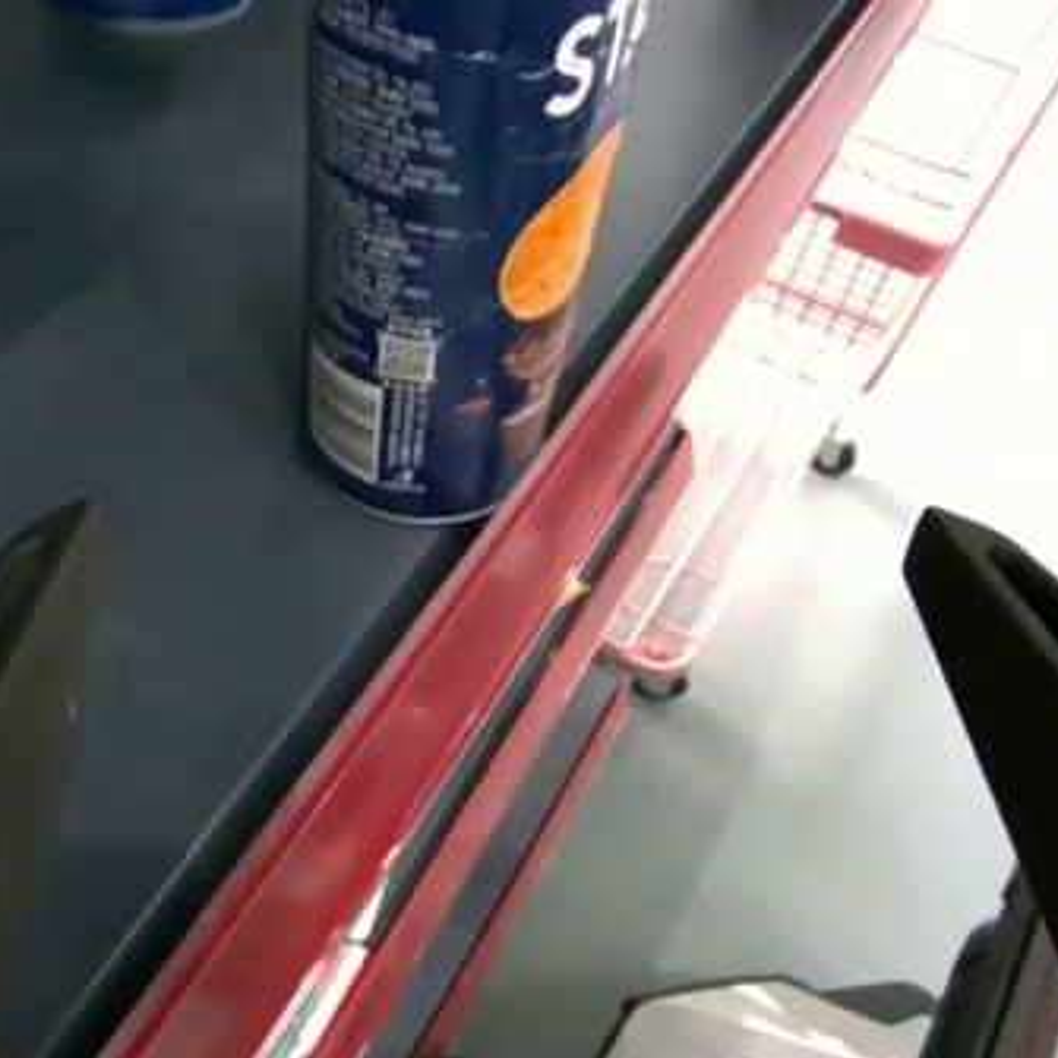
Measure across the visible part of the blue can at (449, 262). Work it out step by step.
Actual size: about 6.1 cm
Edges: (307, 262), (585, 262)
Size in pixels = 585 - 307 = 278 px
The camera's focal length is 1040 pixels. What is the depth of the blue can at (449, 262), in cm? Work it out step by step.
Depth = focal length * actual size / size in pixels = 1040 * 6.1 / 278 = 22.8 cm
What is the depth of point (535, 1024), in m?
1.08
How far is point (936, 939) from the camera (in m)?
1.22
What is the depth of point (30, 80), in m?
0.37
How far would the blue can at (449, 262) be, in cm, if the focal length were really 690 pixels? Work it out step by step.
Depth = focal length * actual size / size in pixels = 690 * 6.1 / 278 = 15.1 cm
